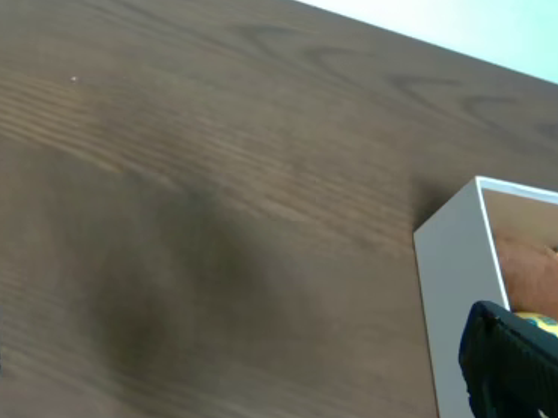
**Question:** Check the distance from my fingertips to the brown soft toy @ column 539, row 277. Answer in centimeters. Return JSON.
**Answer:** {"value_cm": 36.1}

